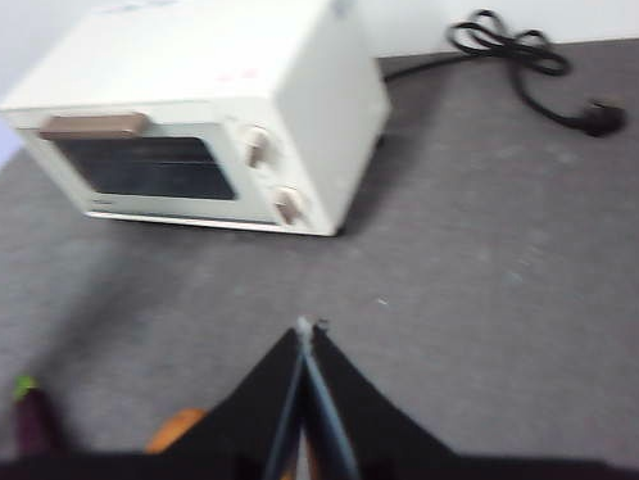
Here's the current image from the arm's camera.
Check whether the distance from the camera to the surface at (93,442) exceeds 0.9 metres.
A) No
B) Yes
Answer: A) No
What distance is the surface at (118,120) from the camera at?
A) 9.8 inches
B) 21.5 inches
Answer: B) 21.5 inches
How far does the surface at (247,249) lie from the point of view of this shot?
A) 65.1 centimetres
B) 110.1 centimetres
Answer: A) 65.1 centimetres
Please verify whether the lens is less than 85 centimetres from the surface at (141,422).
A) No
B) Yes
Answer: B) Yes
